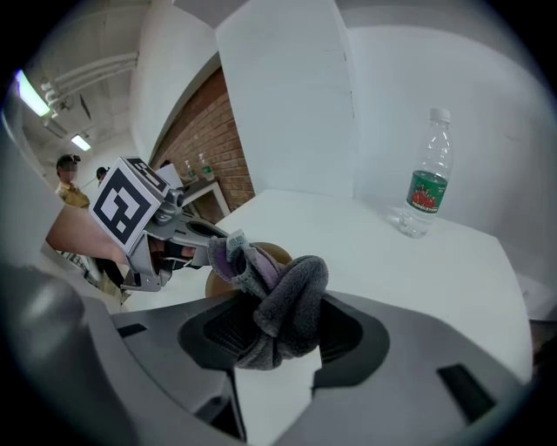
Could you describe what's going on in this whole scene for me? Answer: A gripper is holding a bunched grey cloth over a white surface, with a clear, green-labelled bottle standing to the right. Another gripper device with a black-and-white marker cube reaches in from the left. Behind it are a brick wall, a table with more bottles, and people in the background.
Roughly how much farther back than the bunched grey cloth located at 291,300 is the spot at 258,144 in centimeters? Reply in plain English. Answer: The spot at 258,144 sits deeper in the scene than the bunched grey cloth located at 291,300, by 33.5 cm.
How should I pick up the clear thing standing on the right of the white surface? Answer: Gently around its middle, keeping it upright
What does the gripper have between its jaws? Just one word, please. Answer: Cloth
